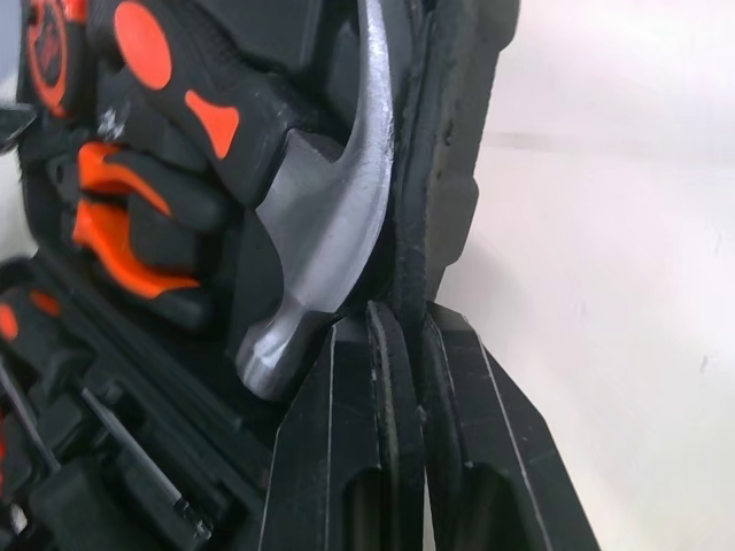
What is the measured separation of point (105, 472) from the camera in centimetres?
13.9

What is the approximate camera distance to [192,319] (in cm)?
14.2

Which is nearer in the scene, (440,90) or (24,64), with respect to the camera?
(440,90)

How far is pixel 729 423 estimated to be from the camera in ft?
0.37

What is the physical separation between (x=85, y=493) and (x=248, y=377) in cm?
7.0

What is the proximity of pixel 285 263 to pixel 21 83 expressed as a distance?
0.20m

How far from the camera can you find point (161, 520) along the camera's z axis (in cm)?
12.6

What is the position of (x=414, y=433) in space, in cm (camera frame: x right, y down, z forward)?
(0.7, 2.1, 6.1)

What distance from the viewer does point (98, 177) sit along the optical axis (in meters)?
0.17

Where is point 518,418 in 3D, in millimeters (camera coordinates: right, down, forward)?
(22, 20, 63)

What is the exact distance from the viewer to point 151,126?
144 mm

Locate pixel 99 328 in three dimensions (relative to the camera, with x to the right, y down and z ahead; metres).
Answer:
(-0.094, 0.018, 0.160)

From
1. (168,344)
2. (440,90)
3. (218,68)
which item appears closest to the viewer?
(440,90)

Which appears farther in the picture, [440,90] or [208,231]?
[208,231]

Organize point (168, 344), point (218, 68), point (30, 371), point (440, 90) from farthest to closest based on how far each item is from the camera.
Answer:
point (30, 371) > point (168, 344) > point (218, 68) > point (440, 90)

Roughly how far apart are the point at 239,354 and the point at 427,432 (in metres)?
0.06

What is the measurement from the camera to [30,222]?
0.20m

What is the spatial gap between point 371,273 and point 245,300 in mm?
55

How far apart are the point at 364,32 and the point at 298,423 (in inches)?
2.70

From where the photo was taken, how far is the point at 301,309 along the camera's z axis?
0.329 feet

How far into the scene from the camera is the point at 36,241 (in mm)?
199

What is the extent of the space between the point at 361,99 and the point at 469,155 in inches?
0.94

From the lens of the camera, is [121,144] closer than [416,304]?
No
